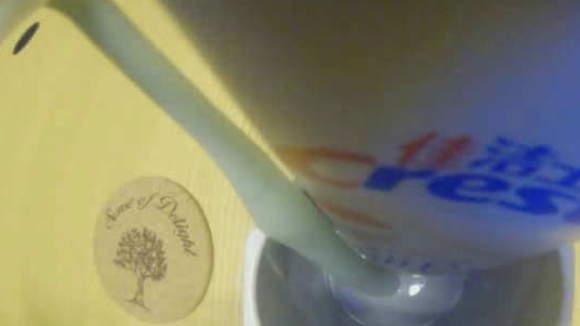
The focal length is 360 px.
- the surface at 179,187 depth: 8 inches.
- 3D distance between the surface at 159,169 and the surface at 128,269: 3 inches.
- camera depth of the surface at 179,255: 7 inches.
